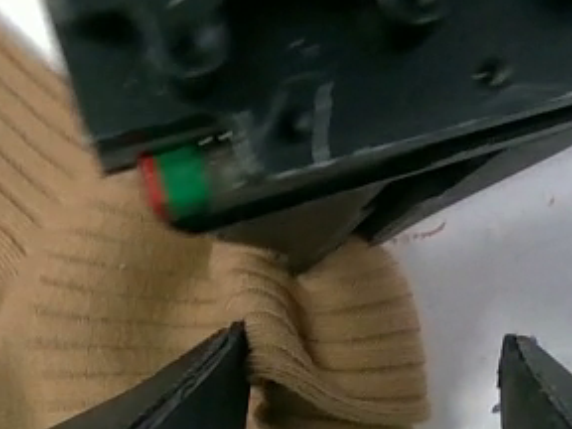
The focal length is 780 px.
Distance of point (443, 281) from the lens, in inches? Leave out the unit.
7.0
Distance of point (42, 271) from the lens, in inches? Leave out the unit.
7.2
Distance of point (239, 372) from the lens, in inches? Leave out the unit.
5.5
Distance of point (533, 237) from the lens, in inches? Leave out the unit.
7.0
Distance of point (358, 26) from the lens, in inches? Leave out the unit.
2.9
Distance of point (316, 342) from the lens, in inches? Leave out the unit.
6.3
